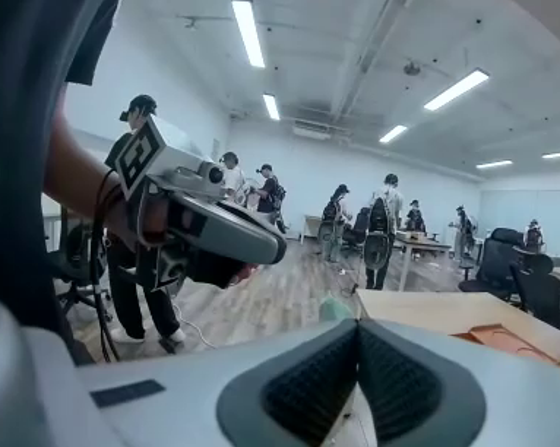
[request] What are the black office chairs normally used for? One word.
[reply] Sitting
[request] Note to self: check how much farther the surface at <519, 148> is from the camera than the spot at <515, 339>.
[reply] Around 9.8 feet, I think.
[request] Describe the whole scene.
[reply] A wide-angle view shows a large white room with a wood-look floor and long ceiling lights, where several people wearing caps or headgear, some with backpacks, stand around tables and office chairs. In the foreground are a dark two-fingered gripper and, to the left, a person's arm with a handheld device that has a black-and-white square marker. A light wooden table with a flat orange object on it is at the right.
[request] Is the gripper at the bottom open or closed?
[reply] Closed or nearly closed
